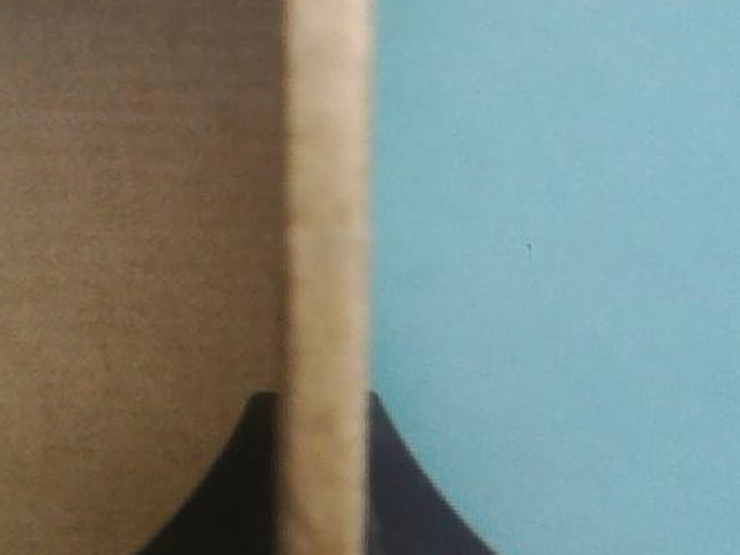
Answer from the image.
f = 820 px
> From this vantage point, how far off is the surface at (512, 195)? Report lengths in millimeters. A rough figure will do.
411 mm
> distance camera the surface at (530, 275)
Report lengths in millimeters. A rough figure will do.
401 mm
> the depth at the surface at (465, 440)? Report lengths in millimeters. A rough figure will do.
383 mm
